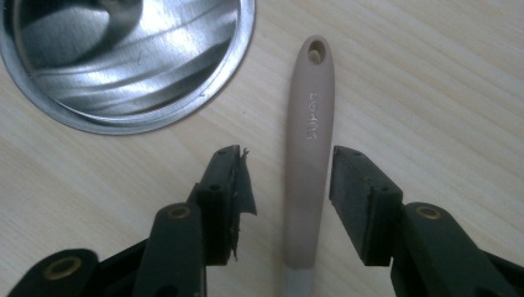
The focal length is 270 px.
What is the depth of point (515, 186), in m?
0.144
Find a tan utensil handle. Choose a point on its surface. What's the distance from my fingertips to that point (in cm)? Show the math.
Where the fingertips would meet: at (282, 169), depth: about 11.2 cm
Tan utensil handle: at (312, 95), depth: about 13.6 cm
Ahead = object depth - fingertip depth = 13.6 - 11.2 = 2.4 cm
Right of the fingertips: about 1.7 cm
Down from the fingertips: about -3.5 cm
Total distance = sqrt(ahead^2 + right^2 + down^2) = sqrt(2.4^2 + 1.7^2 + (-3.5)^2) = 4.6 cm
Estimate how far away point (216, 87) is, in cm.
15.0
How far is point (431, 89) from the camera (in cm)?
15.1
